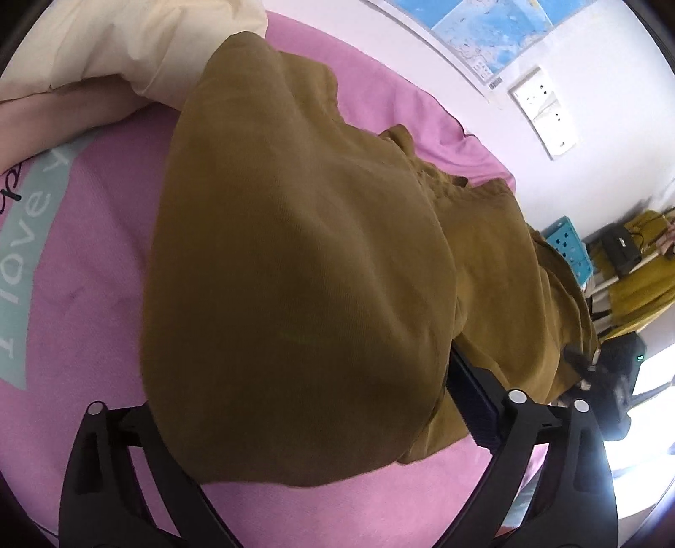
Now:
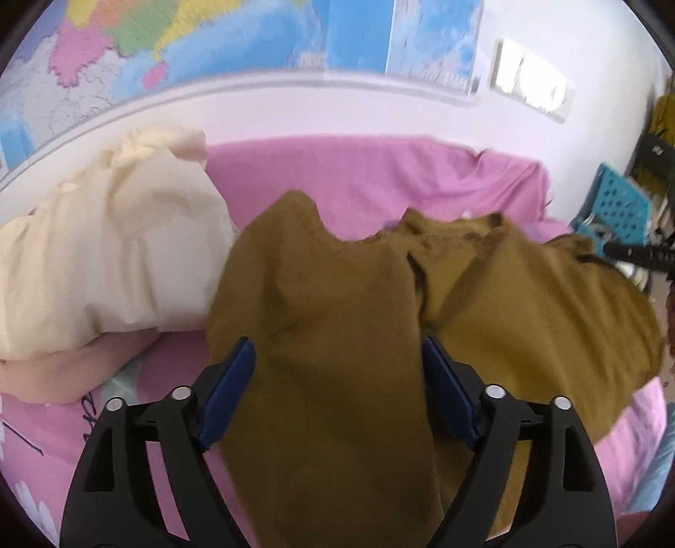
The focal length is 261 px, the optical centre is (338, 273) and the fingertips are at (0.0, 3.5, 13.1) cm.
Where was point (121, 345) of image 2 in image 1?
[86, 108]
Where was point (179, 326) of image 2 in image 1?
[165, 94]
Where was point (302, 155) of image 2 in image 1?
[322, 48]
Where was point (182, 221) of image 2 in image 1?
[226, 13]
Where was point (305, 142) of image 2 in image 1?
[330, 39]
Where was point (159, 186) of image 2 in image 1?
out of view
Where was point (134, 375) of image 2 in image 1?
[79, 148]
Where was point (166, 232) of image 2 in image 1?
[207, 14]
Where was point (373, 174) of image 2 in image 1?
[371, 96]
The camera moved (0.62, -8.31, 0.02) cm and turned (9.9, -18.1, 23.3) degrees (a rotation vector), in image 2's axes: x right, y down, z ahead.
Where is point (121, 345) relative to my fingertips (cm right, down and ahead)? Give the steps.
Match in image 1: (86, 108)
Lens distortion: too large to triangulate
Depth ≈ 13.9 cm
Right of the camera ≈ -16.3 cm
Down from the camera ≈ 5.3 cm
Offset = (right, down, depth) - fingertips = (-16.3, 5.3, 13.9) - (0.0, 3.5, 13.1) = (-16.3, 1.8, 0.8) cm
Between the fingers? no
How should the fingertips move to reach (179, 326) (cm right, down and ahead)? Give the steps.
Match in image 1: (165, 94)
Lens distortion: too large to triangulate
Depth ≈ 14.7 cm
Right of the camera ≈ -10.6 cm
Down from the camera ≈ 3.5 cm
Offset = (right, down, depth) - fingertips = (-10.6, 3.5, 14.7) - (0.0, 3.5, 13.1) = (-10.6, 0.0, 1.6) cm
Between the fingers? no
